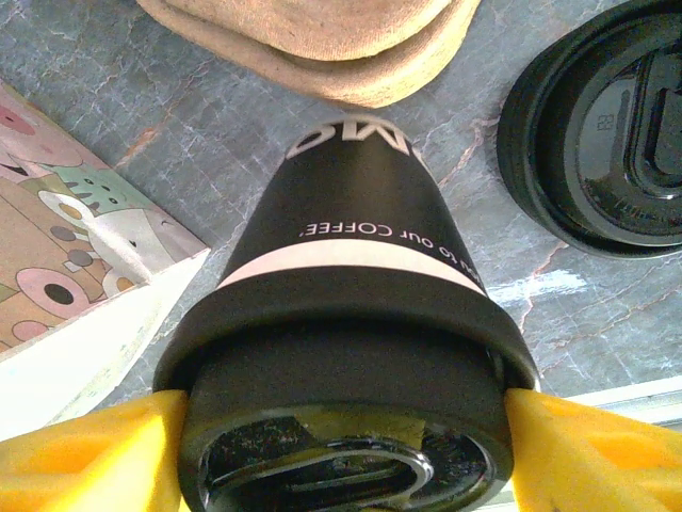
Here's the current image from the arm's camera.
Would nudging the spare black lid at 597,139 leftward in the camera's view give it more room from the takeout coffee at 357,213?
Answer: no
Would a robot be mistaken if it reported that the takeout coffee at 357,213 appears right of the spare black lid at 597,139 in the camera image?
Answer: yes
